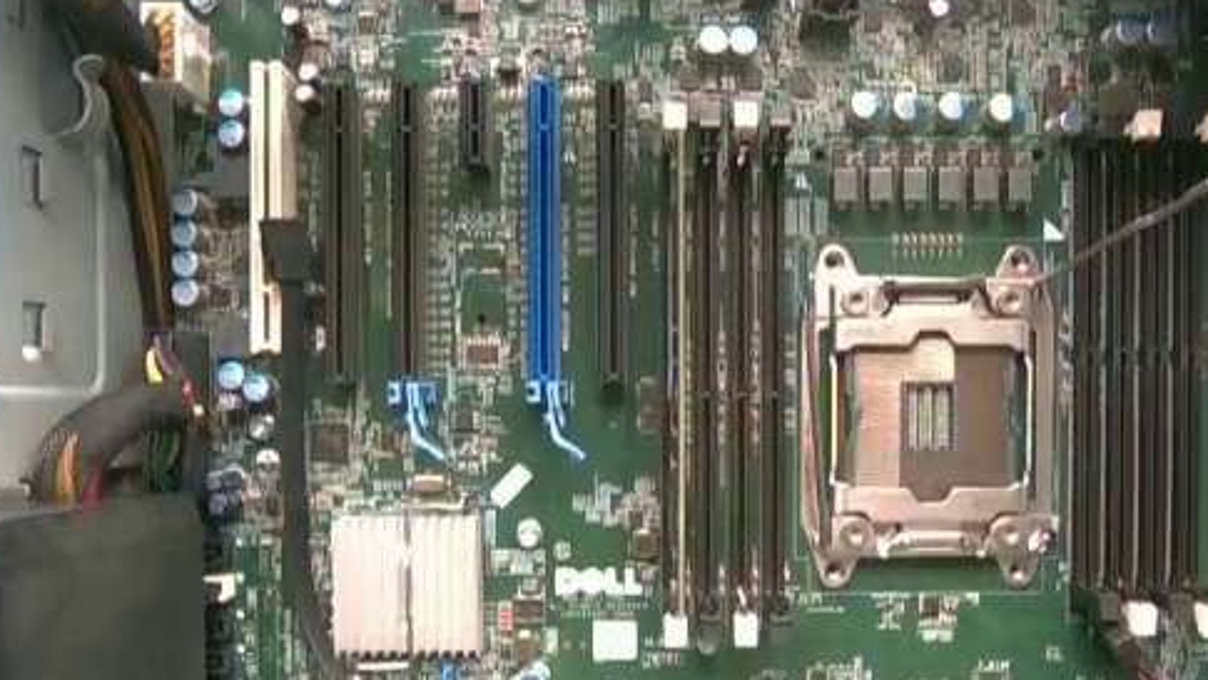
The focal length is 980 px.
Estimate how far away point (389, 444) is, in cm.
30.2
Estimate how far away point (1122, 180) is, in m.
0.292
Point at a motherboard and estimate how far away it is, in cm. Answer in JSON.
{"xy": [731, 442], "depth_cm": 29.6}
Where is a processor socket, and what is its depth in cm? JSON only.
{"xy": [930, 399], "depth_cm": 29.6}
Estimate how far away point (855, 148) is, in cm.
29.7
